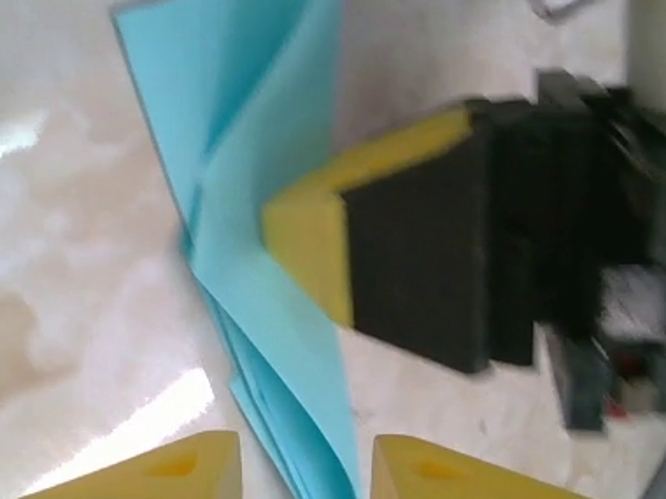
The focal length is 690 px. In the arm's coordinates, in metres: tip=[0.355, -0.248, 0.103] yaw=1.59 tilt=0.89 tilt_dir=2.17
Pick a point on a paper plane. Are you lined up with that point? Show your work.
Paper plane: pixel (262, 86)
Spot straight below the gripper: (30, 361)
Error right in the image ~ 0.060 m
Error up in the image ~ 0.068 m
Image right, in the arm's axes = (cos(yaw), sin(yaw)) = (cos(1.59), sin(1.59)) = (-0.019, 1.000)
Image up, in the arm's axes = (-sin(yaw), cos(yaw)) = (-1.000, -0.019)
Move = error right * image right + error up * image up = 0.060 * (-0.019, 1.000) + 0.068 * (-1.000, -0.019) = (-0.069, 0.059) m
New position = tip + move = (0.355, -0.248) + (-0.069, 0.059) = (0.286, -0.189) m
Length of the move = sqrt((-0.069)**2 + 0.059**2) = 0.091 m
Lined up (within 0.02 m)? 0.091 >= 0.02, so no
